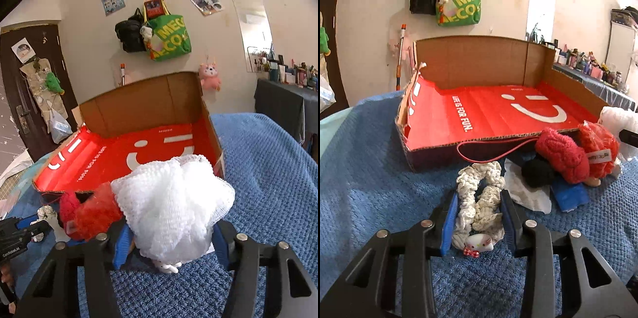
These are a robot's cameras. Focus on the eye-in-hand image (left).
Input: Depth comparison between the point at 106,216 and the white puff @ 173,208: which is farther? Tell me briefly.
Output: The point at 106,216 is the farther one.
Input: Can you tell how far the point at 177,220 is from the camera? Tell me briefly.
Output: I'd say 84 millimetres.
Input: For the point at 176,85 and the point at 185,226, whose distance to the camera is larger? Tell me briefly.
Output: My answer is the point at 176,85.
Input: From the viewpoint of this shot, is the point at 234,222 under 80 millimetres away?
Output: Nope
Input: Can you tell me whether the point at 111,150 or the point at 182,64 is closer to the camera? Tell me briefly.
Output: Pretty sure it's the point at 111,150.
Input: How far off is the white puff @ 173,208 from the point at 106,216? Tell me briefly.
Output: Roughly 71 millimetres.
